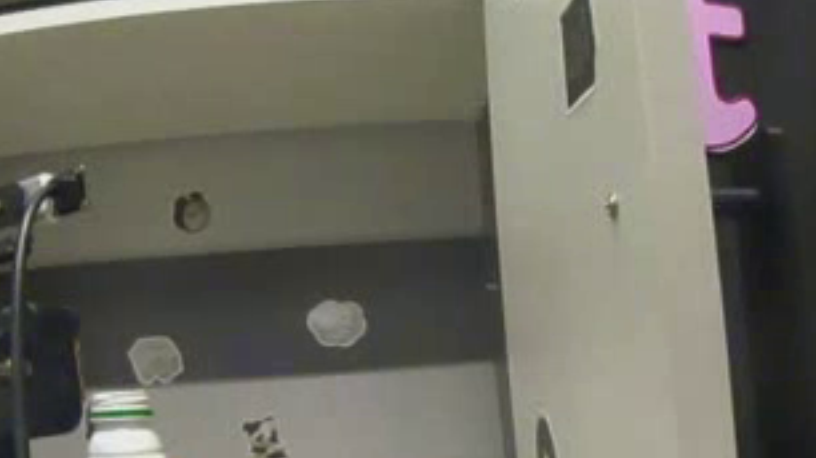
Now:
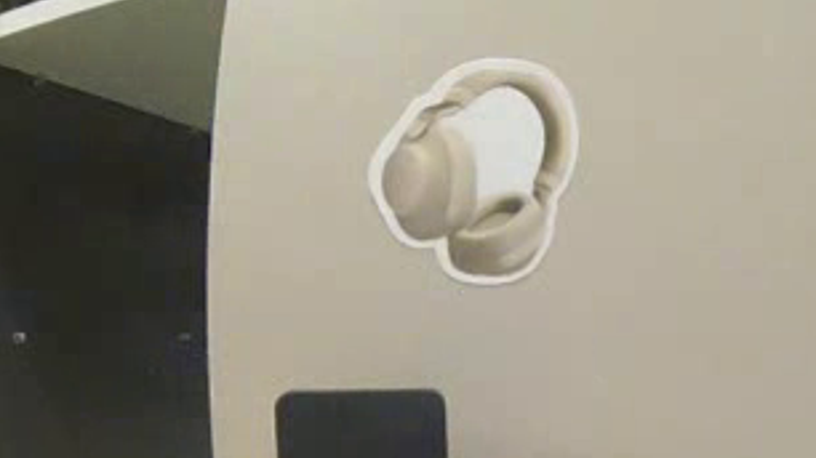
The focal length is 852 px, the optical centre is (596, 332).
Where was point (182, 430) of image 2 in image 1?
out of view
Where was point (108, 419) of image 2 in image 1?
out of view
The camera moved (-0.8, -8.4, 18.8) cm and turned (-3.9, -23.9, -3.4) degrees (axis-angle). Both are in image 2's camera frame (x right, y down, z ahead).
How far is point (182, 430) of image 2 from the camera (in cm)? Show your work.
Match in image 1: out of view, so can't triangulate
Depth by eye ≈ 55.0 cm
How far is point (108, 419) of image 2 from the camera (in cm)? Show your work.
Match in image 1: out of view, so can't triangulate
Depth by eye ≈ 47.1 cm
